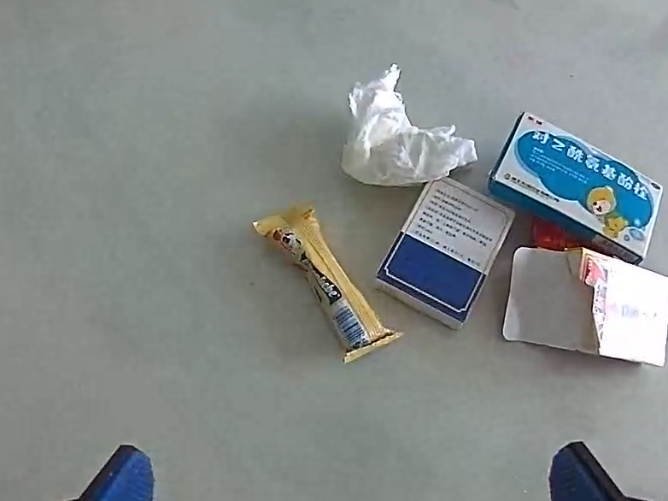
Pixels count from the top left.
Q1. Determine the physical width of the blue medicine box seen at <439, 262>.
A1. 0.059 m.

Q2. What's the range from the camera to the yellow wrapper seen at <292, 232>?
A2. 0.317 m.

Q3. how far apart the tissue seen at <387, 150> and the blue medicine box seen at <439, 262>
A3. 0.075 m.

